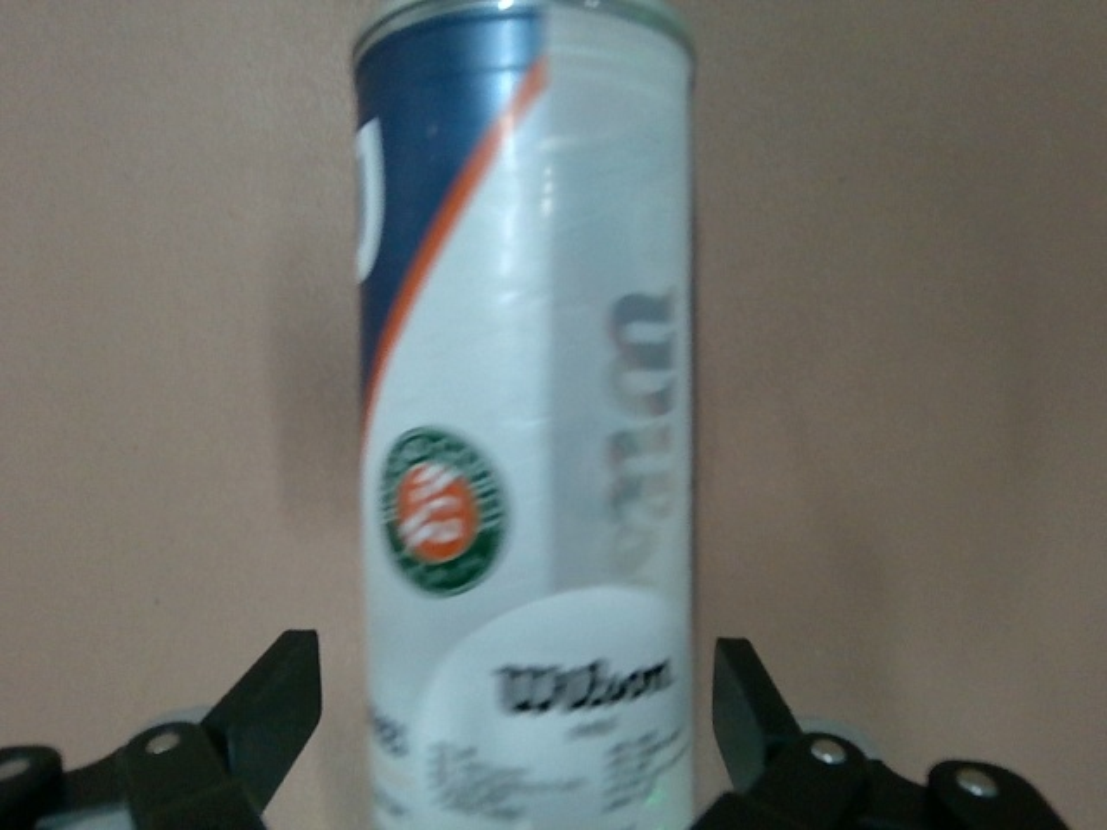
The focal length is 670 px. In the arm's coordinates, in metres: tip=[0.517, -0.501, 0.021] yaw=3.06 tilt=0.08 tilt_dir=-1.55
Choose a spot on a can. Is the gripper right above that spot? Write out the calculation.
Can: pixel (524, 165)
Spot straight below the gripper: (516, 676)
Offset right in the picture ≈ 0.007 m
Offset up in the picture ≈ 0.107 m
Picture right, in the arm's axes = (cos(yaw), sin(yaw)) = (cos(3.06), sin(3.06)) = (-0.997, 0.082)
Picture up, in the arm's axes = (-sin(yaw), cos(yaw)) = (-0.082, -0.997)
Move = offset right · picture right + offset up · picture up = 0.007 · (-0.997, 0.082) + 0.107 · (-0.082, -0.997) = (-0.016, -0.106) m
Goal = tip + move = (0.517, -0.501) + (-0.016, -0.106) = (0.501, -0.607) m
Length of the move = √((-0.016)² + (-0.106)²) = 0.107 m
Lined up (within 0.02 m)? 0.107 ≥ 0.02, so no
